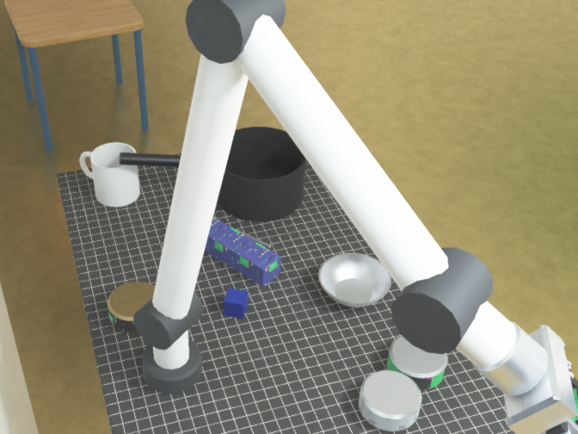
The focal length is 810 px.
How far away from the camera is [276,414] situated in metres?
1.137

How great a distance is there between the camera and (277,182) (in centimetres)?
141.0

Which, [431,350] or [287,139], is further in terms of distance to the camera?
[287,139]

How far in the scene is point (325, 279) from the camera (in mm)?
1325

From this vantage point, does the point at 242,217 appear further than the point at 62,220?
No

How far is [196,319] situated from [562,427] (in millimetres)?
536

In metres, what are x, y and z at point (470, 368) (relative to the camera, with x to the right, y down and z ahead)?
(0.270, 0.225, 1.220)

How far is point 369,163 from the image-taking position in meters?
0.726

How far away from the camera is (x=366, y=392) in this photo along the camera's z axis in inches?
44.54

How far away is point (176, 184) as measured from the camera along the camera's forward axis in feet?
3.020

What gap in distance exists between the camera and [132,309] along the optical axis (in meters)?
1.232

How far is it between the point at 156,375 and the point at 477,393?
0.462 meters

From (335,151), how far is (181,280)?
1.214ft

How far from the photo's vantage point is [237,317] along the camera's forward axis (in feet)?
4.182

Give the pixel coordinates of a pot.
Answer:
(251, 162)

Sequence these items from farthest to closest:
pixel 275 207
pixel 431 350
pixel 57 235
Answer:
1. pixel 57 235
2. pixel 275 207
3. pixel 431 350

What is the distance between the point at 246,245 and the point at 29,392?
1133 mm

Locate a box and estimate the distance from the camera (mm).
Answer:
(242, 253), 1333 mm

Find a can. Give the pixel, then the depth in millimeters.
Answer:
[128,304], 1240 millimeters

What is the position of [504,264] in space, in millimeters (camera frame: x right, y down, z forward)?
(702, 156, 2669)

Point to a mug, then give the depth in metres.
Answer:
[112,180], 1.438 metres
